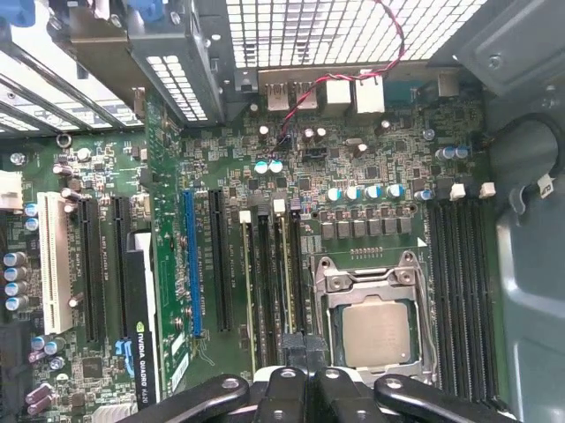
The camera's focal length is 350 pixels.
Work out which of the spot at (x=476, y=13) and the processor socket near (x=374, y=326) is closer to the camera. When the spot at (x=476, y=13) and the processor socket near (x=374, y=326) are compared by distance to the camera, the closer is the spot at (x=476, y=13).
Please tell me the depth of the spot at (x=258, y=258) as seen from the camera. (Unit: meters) The z-distance from the camera to the spot at (x=258, y=258) is 0.227 m.
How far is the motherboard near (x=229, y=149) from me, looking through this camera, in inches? The motherboard near (x=229, y=149) lies at roughly 9.1 in from the camera.
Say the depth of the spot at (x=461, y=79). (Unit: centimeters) Along the camera's viewing axis, the spot at (x=461, y=79) is 22.6 cm out.
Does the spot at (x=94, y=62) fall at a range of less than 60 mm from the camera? No
